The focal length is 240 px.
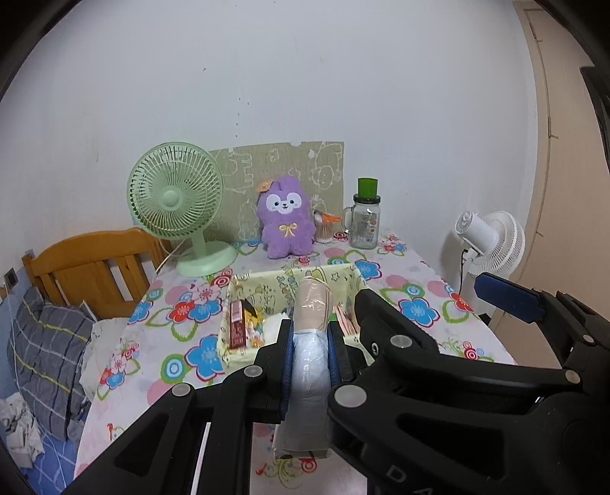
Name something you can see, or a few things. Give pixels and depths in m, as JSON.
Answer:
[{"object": "wrapped beige packet", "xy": [312, 308], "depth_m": 0.115}]

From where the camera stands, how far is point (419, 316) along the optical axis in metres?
0.386

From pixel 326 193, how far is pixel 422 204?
354 millimetres

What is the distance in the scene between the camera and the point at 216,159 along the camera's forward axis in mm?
573

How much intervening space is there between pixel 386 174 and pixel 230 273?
0.543 m

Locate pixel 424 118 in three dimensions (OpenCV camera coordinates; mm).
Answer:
(380, -480, 584)

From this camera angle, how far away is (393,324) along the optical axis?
8.1 cm

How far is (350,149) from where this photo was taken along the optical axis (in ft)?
2.029

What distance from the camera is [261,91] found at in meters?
0.496

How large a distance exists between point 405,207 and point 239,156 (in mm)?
556

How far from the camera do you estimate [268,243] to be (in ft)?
1.921

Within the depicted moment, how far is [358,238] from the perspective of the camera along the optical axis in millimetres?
606

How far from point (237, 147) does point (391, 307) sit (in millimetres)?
631

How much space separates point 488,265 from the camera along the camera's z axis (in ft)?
2.082

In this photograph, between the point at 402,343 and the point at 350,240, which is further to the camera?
the point at 350,240

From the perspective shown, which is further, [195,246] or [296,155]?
[296,155]

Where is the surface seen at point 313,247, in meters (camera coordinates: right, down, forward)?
(0.015, -0.047, 0.612)

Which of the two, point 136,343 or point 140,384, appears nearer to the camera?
point 140,384
